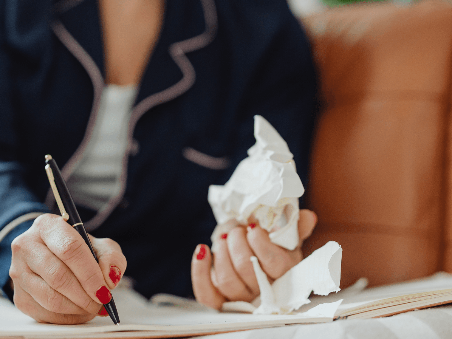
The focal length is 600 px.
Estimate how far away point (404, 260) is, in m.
0.713
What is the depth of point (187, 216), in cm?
74.4
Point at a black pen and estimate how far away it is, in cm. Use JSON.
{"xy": [73, 217], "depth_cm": 44.9}
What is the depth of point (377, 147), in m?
0.742
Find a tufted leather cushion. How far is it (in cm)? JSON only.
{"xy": [381, 136], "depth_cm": 74.4}
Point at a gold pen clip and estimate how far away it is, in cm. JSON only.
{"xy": [56, 193], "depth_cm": 44.7}
